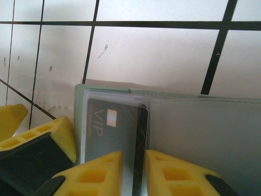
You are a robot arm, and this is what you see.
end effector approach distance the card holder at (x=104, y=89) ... 0.041 m
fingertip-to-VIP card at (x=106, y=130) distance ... 0.033 m
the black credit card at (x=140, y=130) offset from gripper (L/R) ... right 0.005 m
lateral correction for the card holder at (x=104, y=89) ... left 0.021 m
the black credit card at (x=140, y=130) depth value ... 0.101 m
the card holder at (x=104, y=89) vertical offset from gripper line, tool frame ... up 0.026 m
